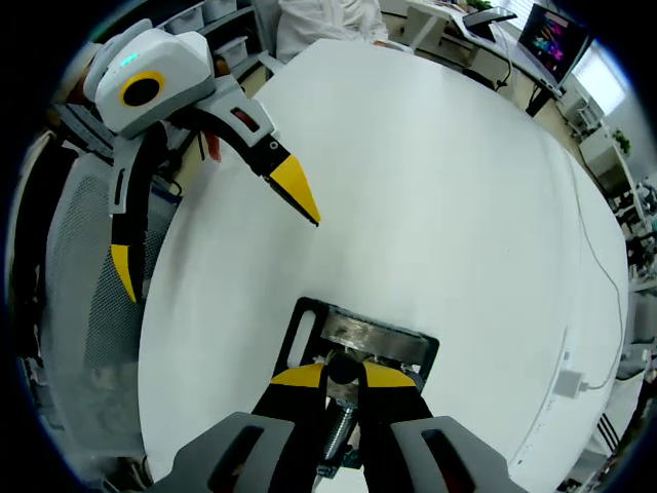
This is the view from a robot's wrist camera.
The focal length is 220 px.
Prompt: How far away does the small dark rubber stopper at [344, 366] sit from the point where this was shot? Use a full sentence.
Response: From the viewpoint of this photo, the small dark rubber stopper at [344, 366] is 116 mm away.

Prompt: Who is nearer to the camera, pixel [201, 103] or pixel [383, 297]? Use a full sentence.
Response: Comparing how far pixel [201, 103] and pixel [383, 297] are from the camera, the nearer is pixel [201, 103].

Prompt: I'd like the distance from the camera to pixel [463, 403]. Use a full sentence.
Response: The depth of pixel [463, 403] is 171 mm.

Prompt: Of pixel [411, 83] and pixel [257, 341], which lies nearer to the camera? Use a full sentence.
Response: Of pixel [411, 83] and pixel [257, 341], the camera is closer to pixel [257, 341].

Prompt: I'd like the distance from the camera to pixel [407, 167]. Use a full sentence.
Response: Judging by eye, pixel [407, 167] is 214 mm from the camera.

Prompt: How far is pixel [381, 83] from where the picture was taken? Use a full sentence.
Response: Pixel [381, 83] is at a depth of 244 mm.

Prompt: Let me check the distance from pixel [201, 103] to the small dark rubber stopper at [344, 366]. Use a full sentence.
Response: The straight-line distance between pixel [201, 103] and the small dark rubber stopper at [344, 366] is 192 mm.

